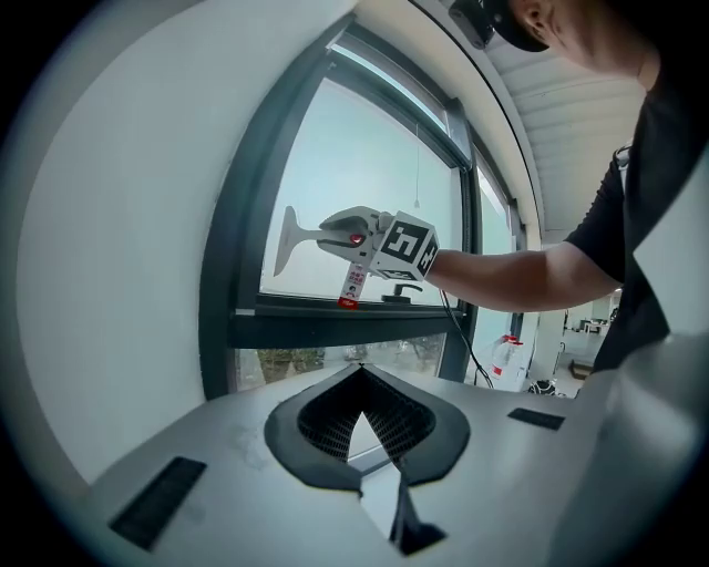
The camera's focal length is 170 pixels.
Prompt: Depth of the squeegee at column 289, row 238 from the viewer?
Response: About 12.2 inches from the camera.

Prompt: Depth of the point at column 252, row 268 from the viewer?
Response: About 10.2 inches from the camera.

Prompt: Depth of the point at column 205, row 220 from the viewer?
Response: About 7.2 inches from the camera.

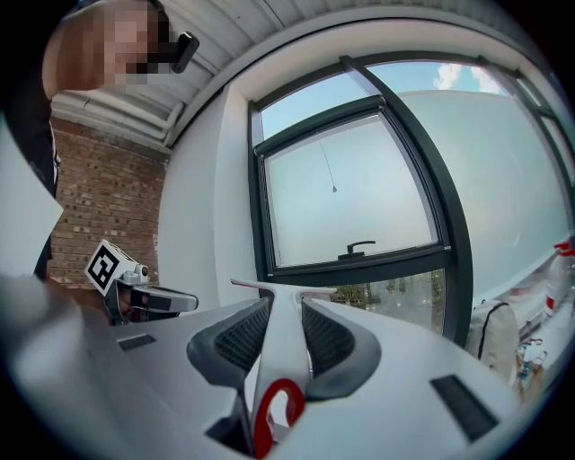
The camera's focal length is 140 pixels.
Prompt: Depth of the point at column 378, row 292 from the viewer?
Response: About 20.5 inches from the camera.

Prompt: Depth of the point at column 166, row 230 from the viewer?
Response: About 34.4 inches from the camera.

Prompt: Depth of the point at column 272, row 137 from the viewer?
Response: About 30.5 inches from the camera.

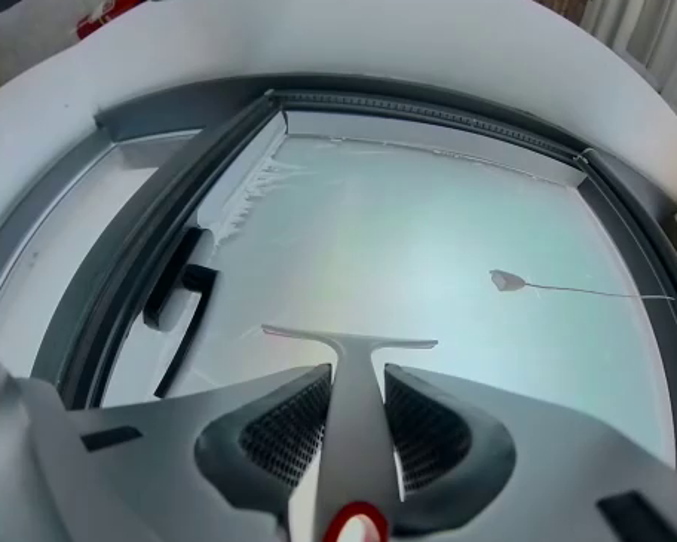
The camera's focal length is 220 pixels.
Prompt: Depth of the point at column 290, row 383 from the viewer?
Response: About 3.6 inches from the camera.

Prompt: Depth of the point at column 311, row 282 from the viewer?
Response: About 9.4 inches from the camera.

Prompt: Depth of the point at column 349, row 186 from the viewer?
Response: About 13.3 inches from the camera.

